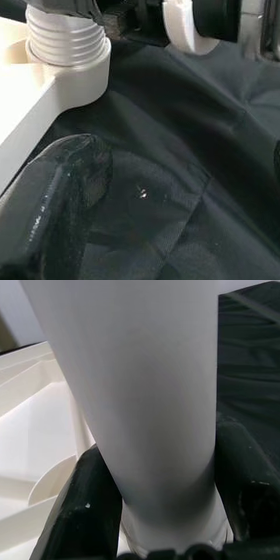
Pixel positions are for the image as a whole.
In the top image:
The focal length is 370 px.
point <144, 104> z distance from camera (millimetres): 254
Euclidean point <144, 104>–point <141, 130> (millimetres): 25
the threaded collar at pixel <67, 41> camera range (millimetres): 207
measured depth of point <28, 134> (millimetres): 199
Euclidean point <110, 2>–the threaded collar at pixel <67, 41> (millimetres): 63
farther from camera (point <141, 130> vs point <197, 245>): point <141, 130>
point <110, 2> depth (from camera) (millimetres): 150
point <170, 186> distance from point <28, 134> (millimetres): 83
